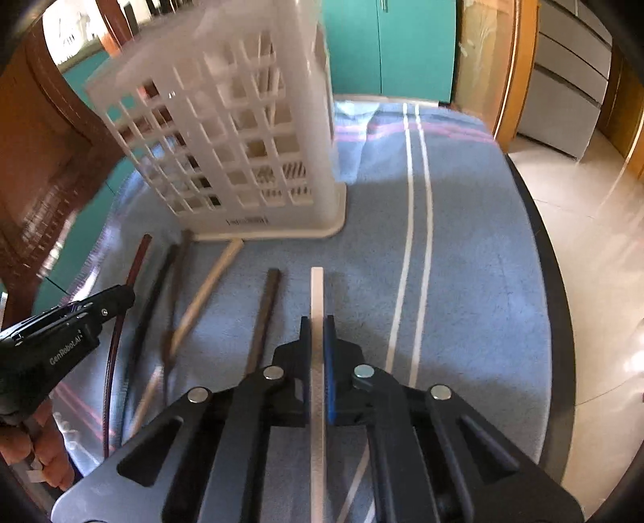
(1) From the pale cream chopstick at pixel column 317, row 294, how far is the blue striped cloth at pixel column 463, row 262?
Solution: ~9.0cm.
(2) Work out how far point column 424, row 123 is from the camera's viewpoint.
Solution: ~20.3cm.
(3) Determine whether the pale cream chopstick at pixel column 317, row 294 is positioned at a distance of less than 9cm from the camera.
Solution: Nope.
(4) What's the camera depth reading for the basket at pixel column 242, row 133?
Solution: ~10.6cm.
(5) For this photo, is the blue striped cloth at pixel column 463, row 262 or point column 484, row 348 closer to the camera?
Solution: Point column 484, row 348.
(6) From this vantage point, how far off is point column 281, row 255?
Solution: ~16.4cm.
